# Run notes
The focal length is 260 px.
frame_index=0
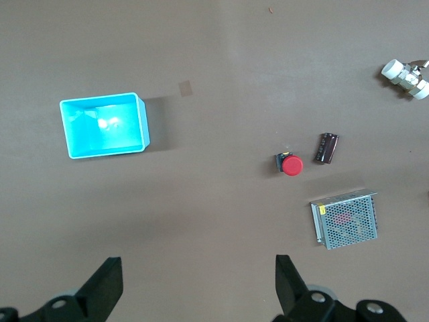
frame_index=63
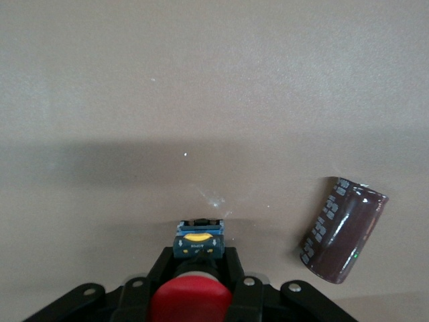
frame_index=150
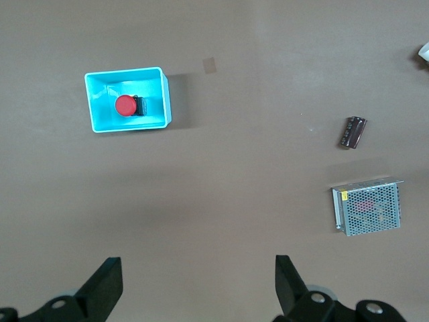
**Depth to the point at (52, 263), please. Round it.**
About 62 centimeters

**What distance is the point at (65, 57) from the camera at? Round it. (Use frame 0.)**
About 53 centimeters

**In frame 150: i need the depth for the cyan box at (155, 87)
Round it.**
About 53 centimeters

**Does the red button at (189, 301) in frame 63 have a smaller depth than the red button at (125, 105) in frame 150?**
Yes

